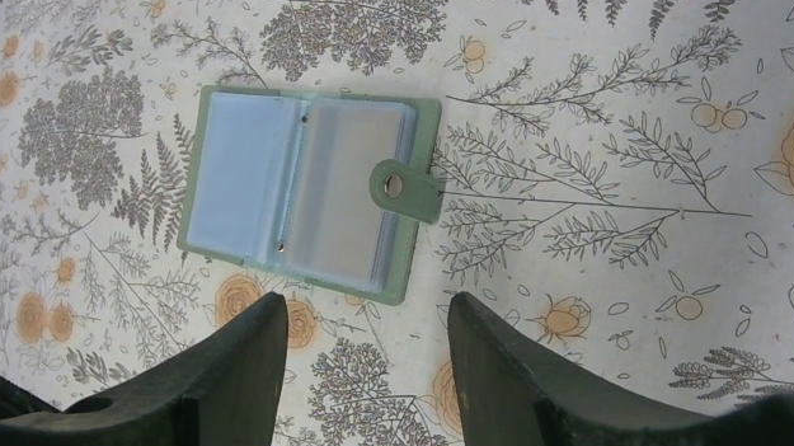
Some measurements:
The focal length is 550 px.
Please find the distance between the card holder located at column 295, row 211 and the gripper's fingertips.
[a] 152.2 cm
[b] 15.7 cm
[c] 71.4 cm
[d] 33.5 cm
b
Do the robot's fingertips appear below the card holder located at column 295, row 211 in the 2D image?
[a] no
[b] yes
b
